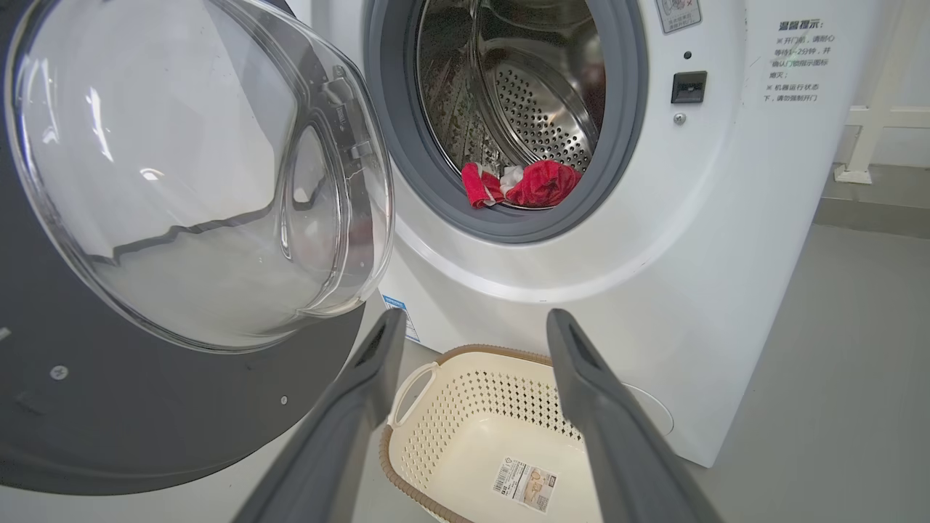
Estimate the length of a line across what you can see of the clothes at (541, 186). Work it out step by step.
True span ≈ 7.3 cm
Edge pixels: (526, 207), (560, 163)
Span in the image = sqrt((560 - 526)^2 + (207 - 163)^2) = 56 px
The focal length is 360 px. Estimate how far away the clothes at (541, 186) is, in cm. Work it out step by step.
Depth = focal length * true span / span in the image = 360 * 7.3 / 56 = 46.9 cm
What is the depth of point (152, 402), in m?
0.21
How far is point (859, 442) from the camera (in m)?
0.45
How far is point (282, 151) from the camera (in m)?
0.26
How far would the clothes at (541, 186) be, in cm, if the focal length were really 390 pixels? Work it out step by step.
Depth = focal length * true span / span in the image = 390 * 7.3 / 56 = 50.8 cm
